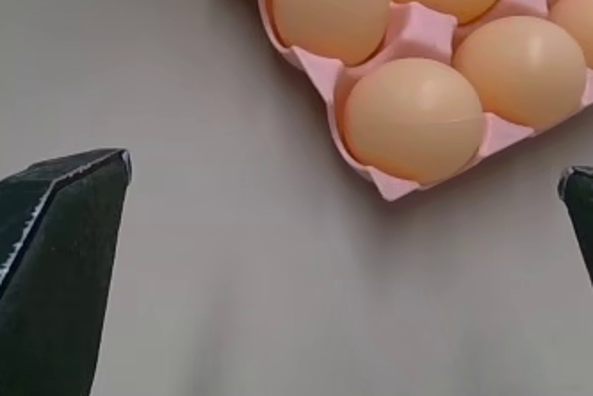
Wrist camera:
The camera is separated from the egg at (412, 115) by 8.0 in.
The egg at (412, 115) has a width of 1.7 in.
